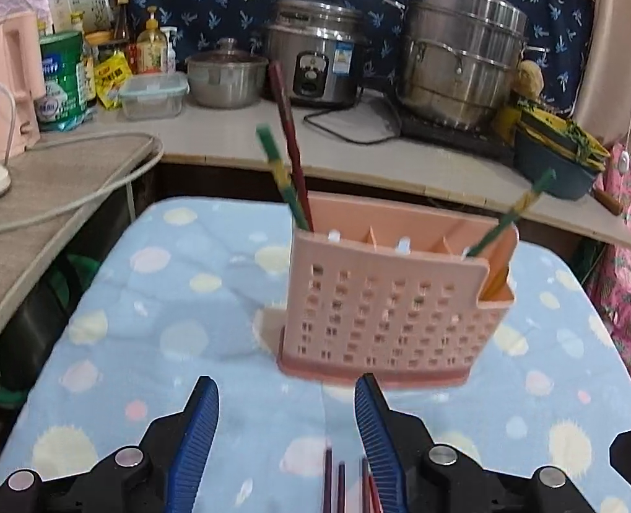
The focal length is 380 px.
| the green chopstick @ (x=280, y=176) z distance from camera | 0.213 m |
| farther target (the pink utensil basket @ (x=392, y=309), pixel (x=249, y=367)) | Pixel (x=249, y=367) |
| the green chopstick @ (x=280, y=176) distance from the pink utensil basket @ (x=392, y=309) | 0.126 m |
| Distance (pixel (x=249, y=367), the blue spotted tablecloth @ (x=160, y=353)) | 0.084 m |
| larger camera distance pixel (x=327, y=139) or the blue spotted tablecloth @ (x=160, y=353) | Pixel (x=327, y=139) |
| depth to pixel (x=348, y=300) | 0.267 m |
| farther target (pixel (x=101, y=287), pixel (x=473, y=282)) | Pixel (x=101, y=287) |
